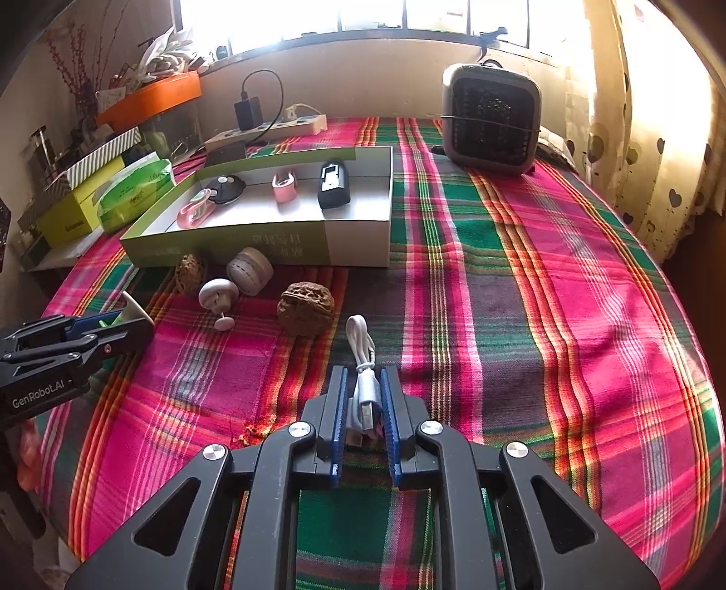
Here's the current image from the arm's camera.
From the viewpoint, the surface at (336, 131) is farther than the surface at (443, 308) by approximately 274 mm.
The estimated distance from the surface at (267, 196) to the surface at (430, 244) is 175 mm.
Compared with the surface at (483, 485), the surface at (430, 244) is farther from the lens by 131 mm.
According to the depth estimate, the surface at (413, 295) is 164 mm from the camera.
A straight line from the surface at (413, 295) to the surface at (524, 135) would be 250 mm long.
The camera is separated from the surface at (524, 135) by 232 mm.
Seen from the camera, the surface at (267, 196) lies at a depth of 261 mm.
